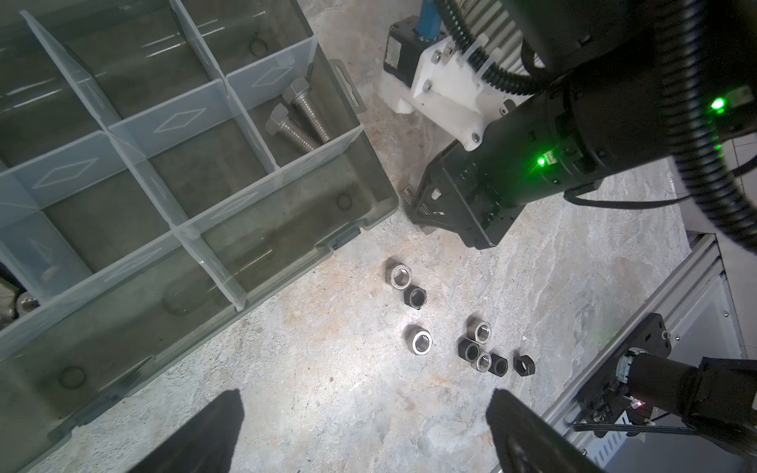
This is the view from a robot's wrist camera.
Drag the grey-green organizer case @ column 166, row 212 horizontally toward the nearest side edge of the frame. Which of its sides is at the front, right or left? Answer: Left.
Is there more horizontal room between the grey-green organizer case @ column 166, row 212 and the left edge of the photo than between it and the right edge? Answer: No.
